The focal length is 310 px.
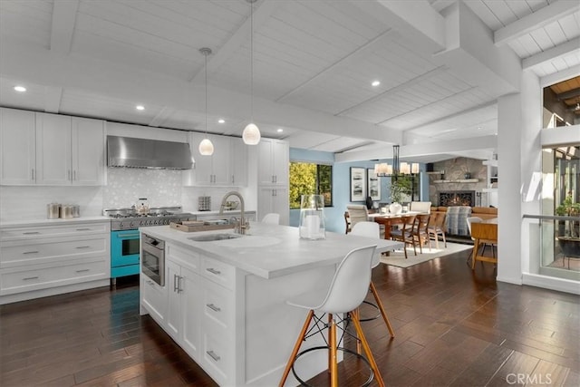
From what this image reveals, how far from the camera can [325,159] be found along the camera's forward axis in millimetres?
8562

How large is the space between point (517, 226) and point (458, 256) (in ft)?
6.16

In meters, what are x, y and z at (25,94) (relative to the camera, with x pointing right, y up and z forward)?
(-2.96, 1.11, 3.49)

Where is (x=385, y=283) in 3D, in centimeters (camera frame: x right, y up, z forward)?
(132, -124, 429)

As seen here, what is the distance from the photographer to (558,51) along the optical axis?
384 cm

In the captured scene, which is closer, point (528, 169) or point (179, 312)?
point (179, 312)

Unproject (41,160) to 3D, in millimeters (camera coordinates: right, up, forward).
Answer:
(-3219, 422, 4020)

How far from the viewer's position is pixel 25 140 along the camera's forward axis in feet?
12.8

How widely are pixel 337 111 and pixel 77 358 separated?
15.2ft

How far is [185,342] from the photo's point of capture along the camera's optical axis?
2.36 metres

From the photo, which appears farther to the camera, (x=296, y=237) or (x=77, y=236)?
(x=77, y=236)

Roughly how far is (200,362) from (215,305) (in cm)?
52

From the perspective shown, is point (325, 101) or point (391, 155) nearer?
point (325, 101)

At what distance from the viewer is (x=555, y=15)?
2.90 metres

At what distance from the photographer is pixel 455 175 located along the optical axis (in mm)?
12258

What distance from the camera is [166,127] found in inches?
205

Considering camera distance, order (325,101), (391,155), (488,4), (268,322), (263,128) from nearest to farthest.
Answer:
(268,322), (488,4), (325,101), (263,128), (391,155)

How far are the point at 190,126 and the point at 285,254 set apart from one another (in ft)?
13.2

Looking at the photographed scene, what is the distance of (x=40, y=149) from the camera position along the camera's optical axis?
4008mm

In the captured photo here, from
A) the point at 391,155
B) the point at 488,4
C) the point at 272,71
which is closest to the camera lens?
the point at 488,4

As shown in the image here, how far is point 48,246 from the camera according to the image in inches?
150

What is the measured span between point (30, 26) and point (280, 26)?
211cm

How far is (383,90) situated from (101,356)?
450cm
